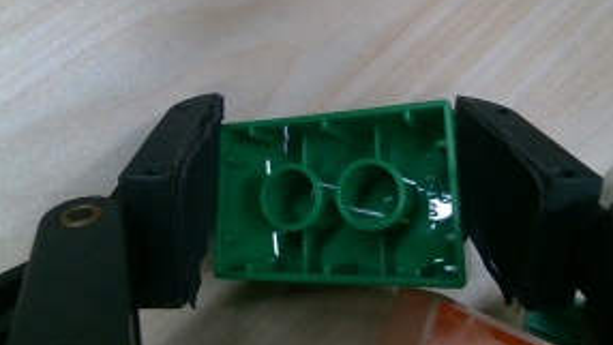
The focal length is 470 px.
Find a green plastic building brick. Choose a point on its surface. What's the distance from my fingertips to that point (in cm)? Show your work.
Where the fingertips would meet: pixel (337, 140), depth ≈ 11.4 cm
Green plastic building brick: pixel (365, 151), depth ≈ 8.6 cm
Forward = object depth - fingertip depth = 8.6 - 11.4 = -2.8 cm
Right of the fingertips ≈ 0.3 cm
Down from the fingertips ≈ 0.0 cm
Total distance = sqrt(forward^2 + right^2 + down^2) = sqrt((-2.8)^2 + 0.3^2 + 0.0^2) = 2.8 cm
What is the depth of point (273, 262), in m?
0.083
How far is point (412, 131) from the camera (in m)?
0.084
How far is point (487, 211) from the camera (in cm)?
8.4
